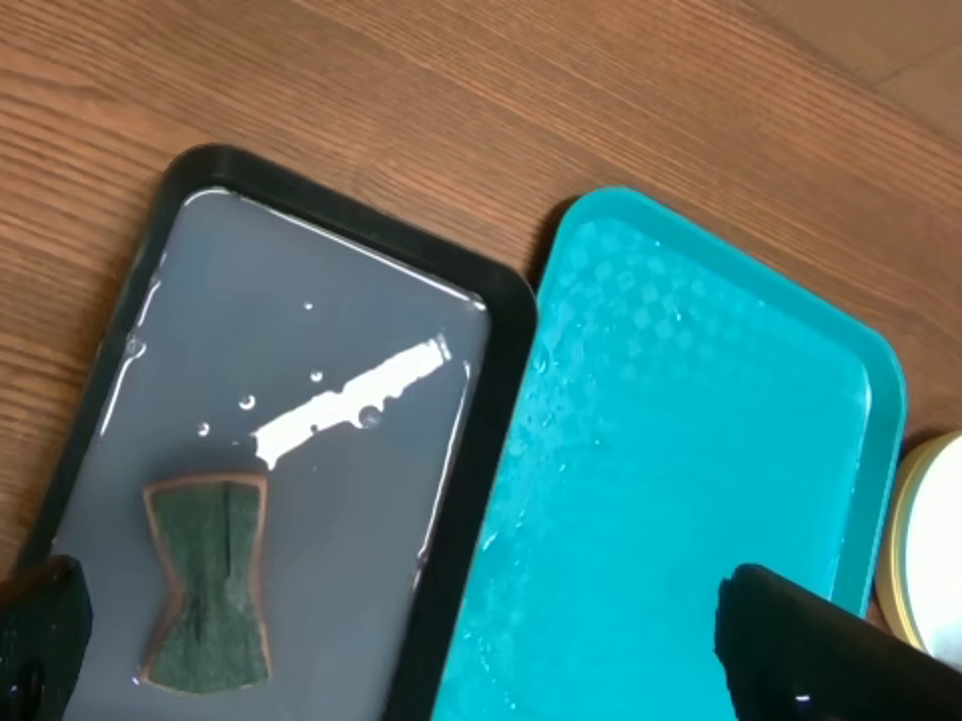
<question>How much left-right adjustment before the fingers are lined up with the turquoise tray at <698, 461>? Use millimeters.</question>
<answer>right by 181 mm</answer>
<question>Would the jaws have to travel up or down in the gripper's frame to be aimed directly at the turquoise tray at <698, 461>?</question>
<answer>down</answer>
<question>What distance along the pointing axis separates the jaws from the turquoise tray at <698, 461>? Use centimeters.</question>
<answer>26.4 cm</answer>
